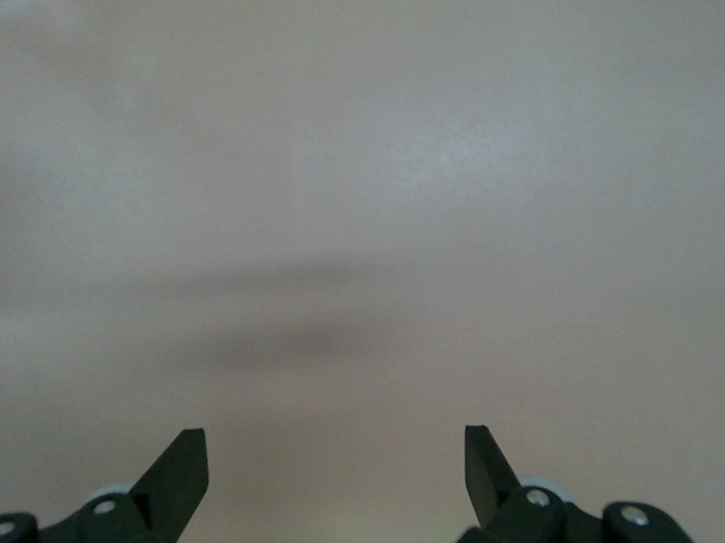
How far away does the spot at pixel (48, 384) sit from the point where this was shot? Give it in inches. I'd say 25.0 inches.
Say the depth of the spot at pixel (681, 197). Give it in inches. Approximately 22.2 inches.
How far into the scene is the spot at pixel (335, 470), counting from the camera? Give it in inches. I'd say 25.2 inches.
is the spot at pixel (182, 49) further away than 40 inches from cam nope
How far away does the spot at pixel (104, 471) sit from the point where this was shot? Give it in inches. Approximately 25.4 inches.
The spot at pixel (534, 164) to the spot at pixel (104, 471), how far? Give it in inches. ~29.6 inches
